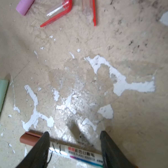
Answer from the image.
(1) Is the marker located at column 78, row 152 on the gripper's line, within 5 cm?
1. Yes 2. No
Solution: 1.
